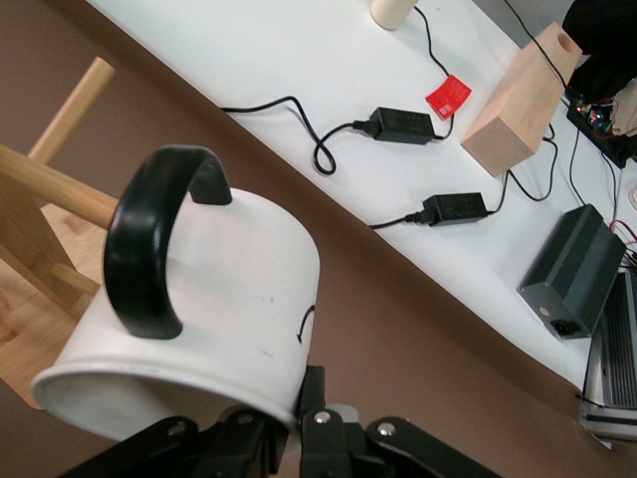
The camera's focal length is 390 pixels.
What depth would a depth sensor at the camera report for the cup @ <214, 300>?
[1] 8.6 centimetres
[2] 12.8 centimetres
2
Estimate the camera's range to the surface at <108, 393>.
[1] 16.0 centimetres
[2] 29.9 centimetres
1
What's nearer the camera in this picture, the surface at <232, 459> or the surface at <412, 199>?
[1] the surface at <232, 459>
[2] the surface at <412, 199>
1
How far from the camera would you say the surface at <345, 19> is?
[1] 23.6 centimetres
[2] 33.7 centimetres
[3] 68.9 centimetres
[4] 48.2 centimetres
3
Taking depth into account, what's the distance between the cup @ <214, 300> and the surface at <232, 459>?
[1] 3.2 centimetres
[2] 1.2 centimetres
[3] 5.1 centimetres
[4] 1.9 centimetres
3
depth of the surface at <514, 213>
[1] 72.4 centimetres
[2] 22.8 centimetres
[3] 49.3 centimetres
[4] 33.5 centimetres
1
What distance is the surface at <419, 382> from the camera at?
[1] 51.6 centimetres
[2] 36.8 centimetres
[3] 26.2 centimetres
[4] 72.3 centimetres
1
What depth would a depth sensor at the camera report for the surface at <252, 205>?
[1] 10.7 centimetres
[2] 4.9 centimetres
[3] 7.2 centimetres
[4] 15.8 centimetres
4
